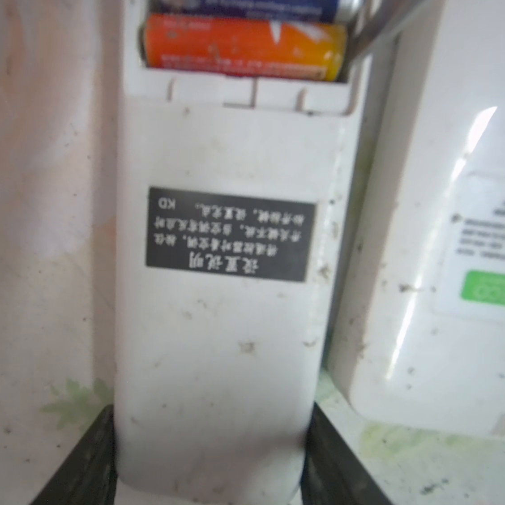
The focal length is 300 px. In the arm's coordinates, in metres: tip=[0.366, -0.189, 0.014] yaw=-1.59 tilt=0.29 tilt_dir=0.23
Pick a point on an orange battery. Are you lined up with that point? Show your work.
Orange battery: pixel (243, 48)
Where the gripper would land: (207, 424)
Error right in the picture ≈ 0.008 m
Error up in the picture ≈ 0.094 m
Picture right, in the arm's axes = (cos(yaw), sin(yaw)) = (cos(-1.59), sin(-1.59)) = (-0.019, -1.000)
Picture up, in the arm's axes = (-sin(yaw), cos(yaw)) = (1.000, -0.019)
Move = error right × picture right + error up × picture up = 0.008 × (-0.019, -1.000) + 0.094 × (1.000, -0.019) = (0.094, -0.010) m
New position = tip + move = (0.366, -0.189) + (0.094, -0.010) = (0.460, -0.199) m
Distance to move = √(0.094² + (-0.010)²) = 0.095 m
Lined up (within 0.02 m)? 0.095 ≥ 0.02, so no
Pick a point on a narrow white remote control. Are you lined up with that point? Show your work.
Narrow white remote control: pixel (228, 317)
Where the gripper would land: (207, 424)
Error right in the picture ≈ 0.006 m
Error up in the picture ≈ 0.039 m
Picture right, in the arm's axes = (cos(yaw), sin(yaw)) = (cos(-1.59), sin(-1.59)) = (-0.019, -1.000)
Picture up, in the arm's axes = (-sin(yaw), cos(yaw)) = (1.000, -0.019)
Move = error right × picture right + error up × picture up = 0.006 × (-0.019, -1.000) + 0.039 × (1.000, -0.019) = (0.039, -0.007) m
New position = tip + move = (0.366, -0.189) + (0.039, -0.007) = (0.405, -0.196) m
Distance to move = √(0.039² + (-0.007)²) = 0.040 m
Lined up (within 0.02 m)? 0.040 ≥ 0.02, so no
